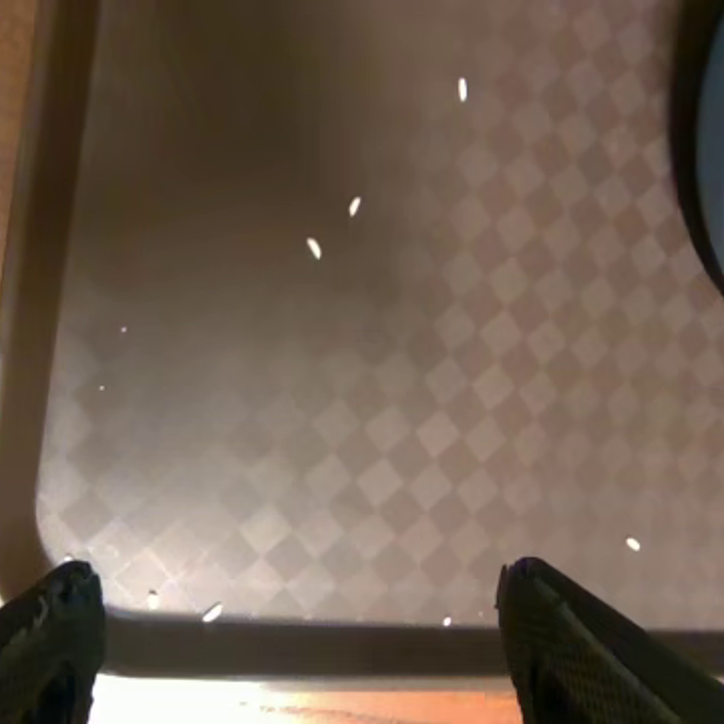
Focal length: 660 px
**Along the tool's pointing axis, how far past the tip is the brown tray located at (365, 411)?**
108 mm ahead.

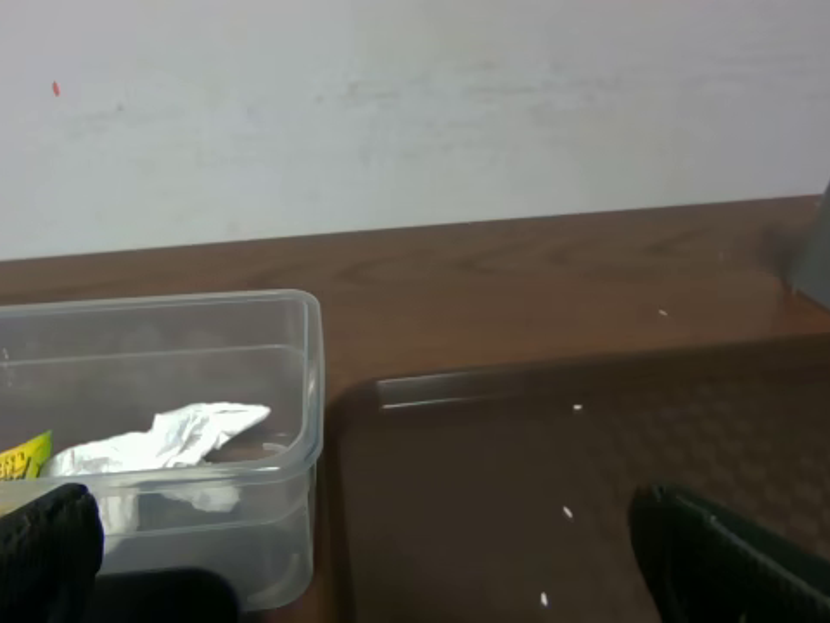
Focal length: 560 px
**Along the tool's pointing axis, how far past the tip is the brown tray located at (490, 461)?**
182 mm ahead.

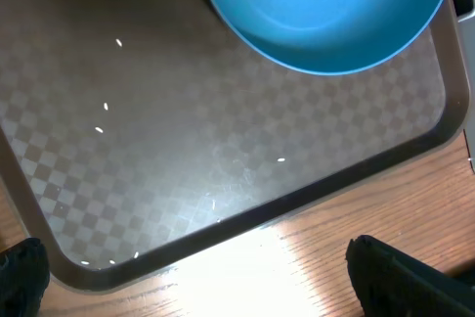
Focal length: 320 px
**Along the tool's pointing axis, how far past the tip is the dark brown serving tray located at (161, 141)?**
173 mm ahead.

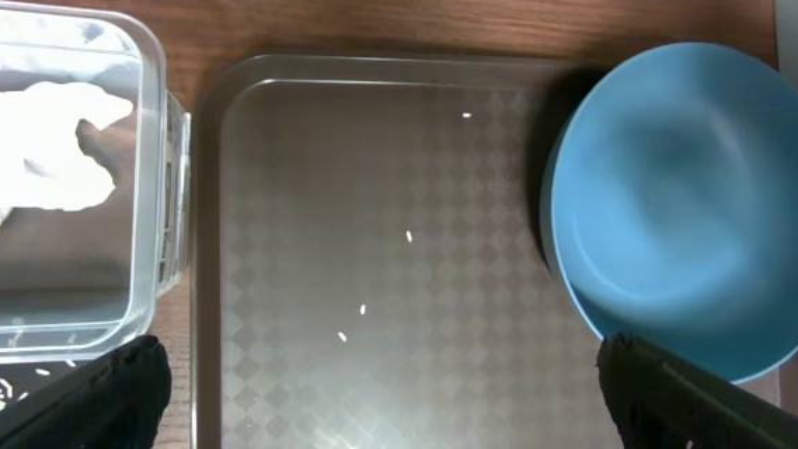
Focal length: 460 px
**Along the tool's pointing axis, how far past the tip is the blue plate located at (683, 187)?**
217 mm ahead.

